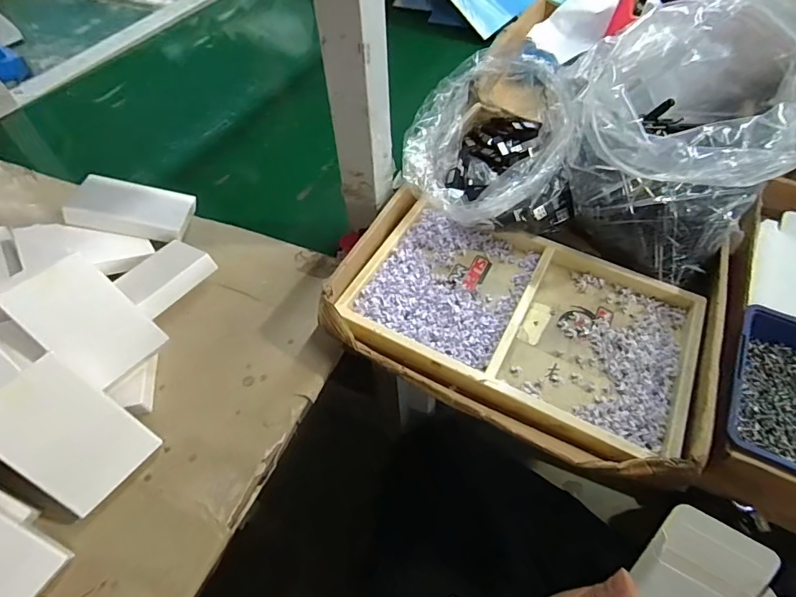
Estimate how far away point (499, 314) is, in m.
0.433
